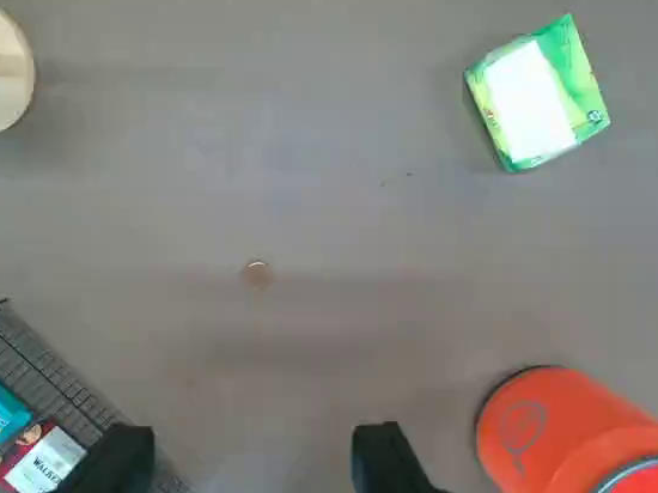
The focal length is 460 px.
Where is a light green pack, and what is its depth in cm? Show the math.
Position in the image: (534, 87)
Edges: (515, 41), (563, 151)
Apparent span = sqrt((563 - 515)^2 + (151 - 41)^2) = 120 px
Real span ≈ 12.6 cm
Distance = focal length * real span / apparent span = 460 * 12.6 / 120 = 48.3 cm
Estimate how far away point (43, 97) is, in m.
0.538
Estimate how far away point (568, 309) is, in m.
0.585
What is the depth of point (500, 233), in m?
0.568
